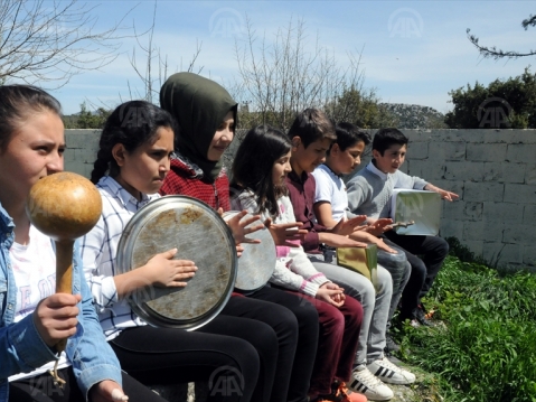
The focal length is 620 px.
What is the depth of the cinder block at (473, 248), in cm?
836.3
